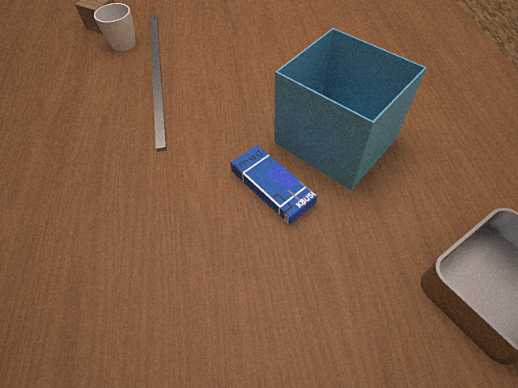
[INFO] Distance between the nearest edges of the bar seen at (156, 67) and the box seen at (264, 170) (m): 0.085 meters
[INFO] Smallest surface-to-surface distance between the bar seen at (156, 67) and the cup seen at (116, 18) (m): 0.022 meters
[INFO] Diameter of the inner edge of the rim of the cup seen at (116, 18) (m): 0.046 meters
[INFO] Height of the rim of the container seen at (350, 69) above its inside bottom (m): 0.097 meters
